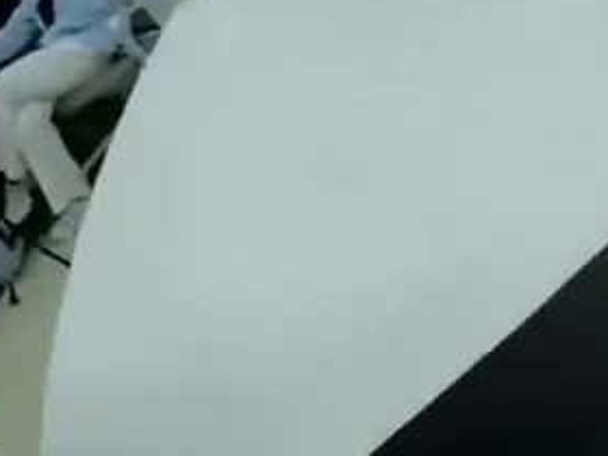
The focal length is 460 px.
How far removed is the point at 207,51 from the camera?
0.47 m

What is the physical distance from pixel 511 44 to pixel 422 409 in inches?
11.40

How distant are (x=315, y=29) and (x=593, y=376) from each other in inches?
15.34

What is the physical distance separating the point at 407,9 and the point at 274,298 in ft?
1.09

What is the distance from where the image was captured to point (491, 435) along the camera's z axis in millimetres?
136

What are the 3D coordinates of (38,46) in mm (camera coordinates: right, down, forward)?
(-1095, -738, 1529)

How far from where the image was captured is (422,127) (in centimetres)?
26.5

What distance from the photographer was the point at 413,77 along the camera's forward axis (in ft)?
1.02

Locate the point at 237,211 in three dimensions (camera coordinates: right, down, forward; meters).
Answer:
(-0.038, -0.010, 0.261)

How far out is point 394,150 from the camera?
10.09 inches

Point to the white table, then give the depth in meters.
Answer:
[409,109], 0.282 meters

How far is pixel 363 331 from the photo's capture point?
184 mm

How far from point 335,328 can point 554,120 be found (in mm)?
179

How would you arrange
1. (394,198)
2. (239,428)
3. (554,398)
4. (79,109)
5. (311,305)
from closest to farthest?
(554,398) < (239,428) < (311,305) < (394,198) < (79,109)

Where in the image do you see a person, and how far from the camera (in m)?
(57,35), 1.507 m

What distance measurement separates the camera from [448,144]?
0.813 feet

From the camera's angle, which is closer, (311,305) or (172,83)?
(311,305)

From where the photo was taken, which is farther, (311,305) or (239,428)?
(311,305)

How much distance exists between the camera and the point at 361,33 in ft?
1.27
